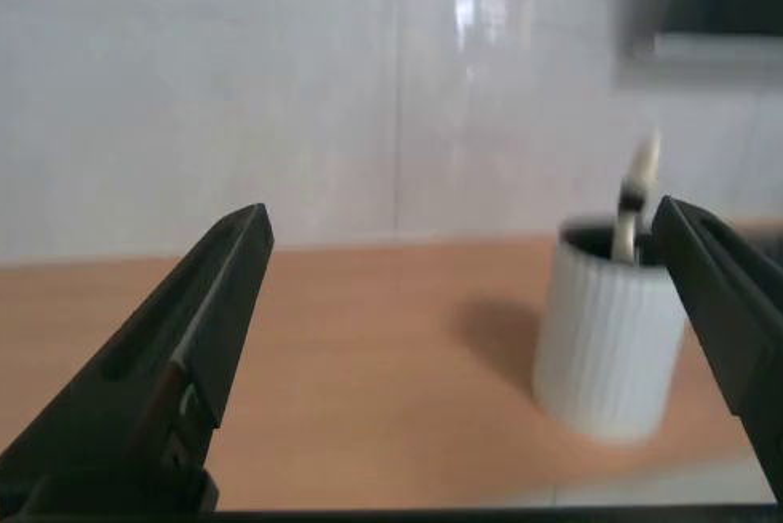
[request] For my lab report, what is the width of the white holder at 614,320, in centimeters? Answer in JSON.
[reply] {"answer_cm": 12.7}
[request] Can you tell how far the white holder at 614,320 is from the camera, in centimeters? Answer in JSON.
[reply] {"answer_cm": 47.6}
